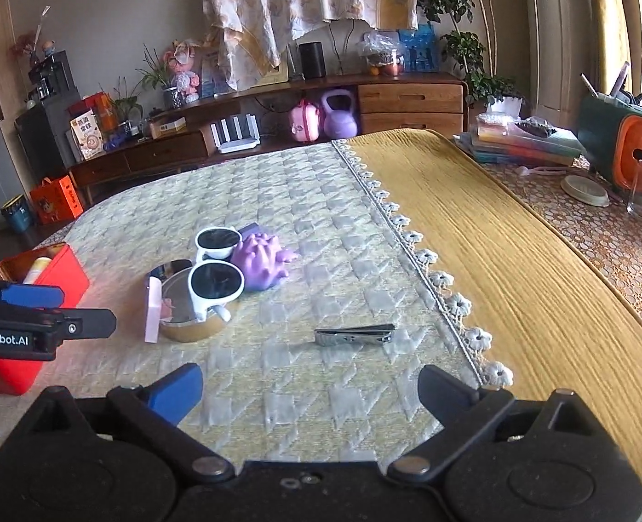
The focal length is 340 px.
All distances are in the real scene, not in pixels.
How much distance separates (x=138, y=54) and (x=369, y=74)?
1.45 m

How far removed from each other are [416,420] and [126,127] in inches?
94.96

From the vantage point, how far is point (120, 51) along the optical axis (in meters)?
1.66

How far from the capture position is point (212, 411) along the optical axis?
0.20 metres

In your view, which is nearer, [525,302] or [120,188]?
[525,302]

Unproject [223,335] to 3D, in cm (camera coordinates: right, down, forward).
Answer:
(-7.7, 5.9, 26.1)

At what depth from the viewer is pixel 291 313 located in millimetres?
272

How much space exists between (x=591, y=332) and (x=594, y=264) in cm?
10.8

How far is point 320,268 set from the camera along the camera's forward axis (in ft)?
1.03

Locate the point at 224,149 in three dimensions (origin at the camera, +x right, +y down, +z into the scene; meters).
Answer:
(-0.529, -0.625, 1.791)

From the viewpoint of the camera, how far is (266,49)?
1536 mm

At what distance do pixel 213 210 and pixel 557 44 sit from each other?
1637 millimetres

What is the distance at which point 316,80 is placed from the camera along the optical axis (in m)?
1.62

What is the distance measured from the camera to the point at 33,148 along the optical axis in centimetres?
178.4

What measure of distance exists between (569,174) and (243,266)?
51.5 centimetres

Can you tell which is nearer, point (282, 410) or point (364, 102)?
point (282, 410)

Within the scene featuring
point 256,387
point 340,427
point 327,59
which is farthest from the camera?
point 327,59

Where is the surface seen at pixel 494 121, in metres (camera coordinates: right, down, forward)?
(0.303, -0.250, 0.512)

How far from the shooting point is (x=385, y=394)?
20.1 centimetres

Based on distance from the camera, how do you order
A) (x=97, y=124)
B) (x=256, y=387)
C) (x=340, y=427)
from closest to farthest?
(x=340, y=427) < (x=256, y=387) < (x=97, y=124)

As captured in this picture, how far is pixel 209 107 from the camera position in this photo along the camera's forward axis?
1.72 meters

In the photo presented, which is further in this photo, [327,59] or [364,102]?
[327,59]

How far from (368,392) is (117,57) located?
2.50m
